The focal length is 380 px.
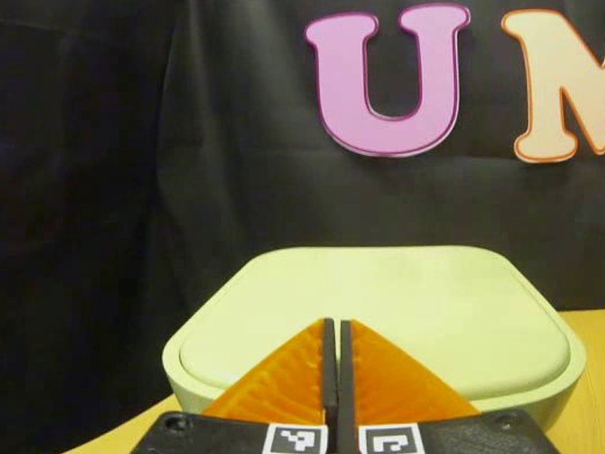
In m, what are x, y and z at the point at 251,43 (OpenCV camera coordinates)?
(-0.112, -0.416, 0.665)

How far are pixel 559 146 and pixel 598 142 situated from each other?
0.248 feet

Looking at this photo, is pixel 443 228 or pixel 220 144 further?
pixel 220 144

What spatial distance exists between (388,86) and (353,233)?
0.319m

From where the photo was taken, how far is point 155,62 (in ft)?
2.139

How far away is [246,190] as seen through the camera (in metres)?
0.796

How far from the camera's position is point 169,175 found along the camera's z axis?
30.27 inches

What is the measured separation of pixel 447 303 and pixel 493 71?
49.9cm

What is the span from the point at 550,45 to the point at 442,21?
19.2cm

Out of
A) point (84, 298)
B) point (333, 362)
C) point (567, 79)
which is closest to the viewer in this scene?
point (333, 362)

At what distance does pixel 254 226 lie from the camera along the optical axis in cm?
82.4

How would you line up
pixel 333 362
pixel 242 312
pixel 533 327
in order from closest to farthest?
1. pixel 333 362
2. pixel 533 327
3. pixel 242 312

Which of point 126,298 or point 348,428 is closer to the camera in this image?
point 348,428

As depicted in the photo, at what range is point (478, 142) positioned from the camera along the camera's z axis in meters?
0.546

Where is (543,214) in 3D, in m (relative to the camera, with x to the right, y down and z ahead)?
(0.407, -0.007, 0.537)

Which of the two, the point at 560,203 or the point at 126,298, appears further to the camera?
the point at 126,298

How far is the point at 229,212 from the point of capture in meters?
0.823

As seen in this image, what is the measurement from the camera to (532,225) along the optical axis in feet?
1.813

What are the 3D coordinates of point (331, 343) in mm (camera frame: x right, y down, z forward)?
(10, 53, 141)

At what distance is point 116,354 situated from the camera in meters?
0.673

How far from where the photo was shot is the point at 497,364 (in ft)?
0.439

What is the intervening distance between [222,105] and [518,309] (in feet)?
2.367

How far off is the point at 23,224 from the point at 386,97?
2.115ft
